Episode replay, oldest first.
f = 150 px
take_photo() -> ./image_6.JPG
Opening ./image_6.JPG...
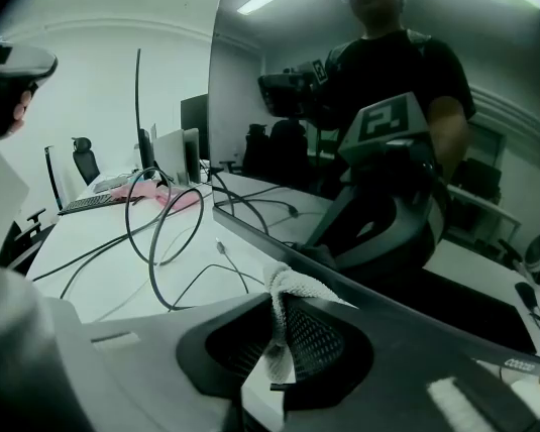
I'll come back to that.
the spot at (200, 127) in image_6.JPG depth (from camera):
75.7 cm
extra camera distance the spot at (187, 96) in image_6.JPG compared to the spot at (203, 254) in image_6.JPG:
173.2 cm
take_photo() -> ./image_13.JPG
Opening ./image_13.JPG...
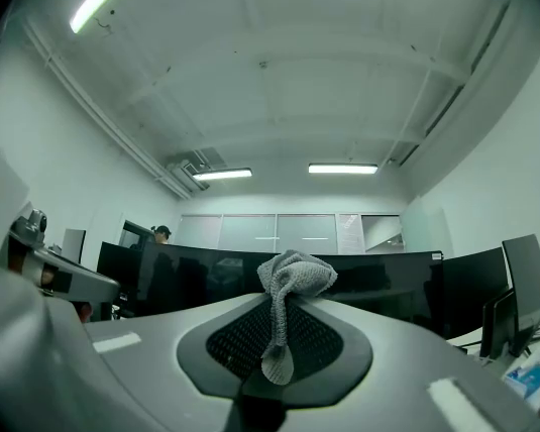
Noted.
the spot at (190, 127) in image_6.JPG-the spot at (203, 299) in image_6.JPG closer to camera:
the spot at (203, 299) in image_6.JPG
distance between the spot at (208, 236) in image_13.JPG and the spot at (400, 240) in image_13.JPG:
391.8 cm
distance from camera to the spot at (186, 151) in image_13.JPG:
308.7 cm
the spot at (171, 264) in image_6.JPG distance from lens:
25.2 cm
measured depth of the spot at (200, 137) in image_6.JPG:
78.1 cm
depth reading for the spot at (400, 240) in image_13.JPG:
235.3 cm
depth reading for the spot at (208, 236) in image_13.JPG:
311.6 cm
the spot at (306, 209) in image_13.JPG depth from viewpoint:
294.5 cm
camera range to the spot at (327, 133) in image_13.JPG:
231.8 cm
